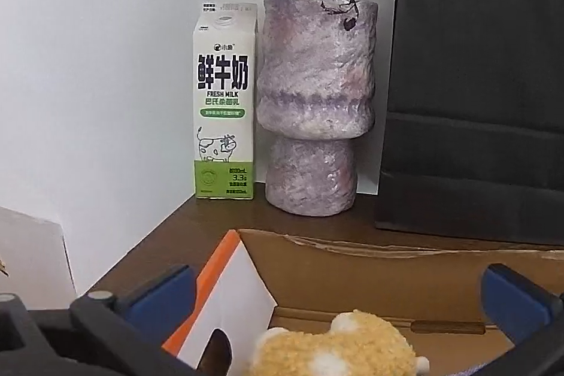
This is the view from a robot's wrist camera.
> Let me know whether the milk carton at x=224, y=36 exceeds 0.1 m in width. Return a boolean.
False
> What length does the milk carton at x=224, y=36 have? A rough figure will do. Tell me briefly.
0.23 m end to end.
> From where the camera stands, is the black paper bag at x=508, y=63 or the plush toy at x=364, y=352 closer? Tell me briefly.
The plush toy, it seems.
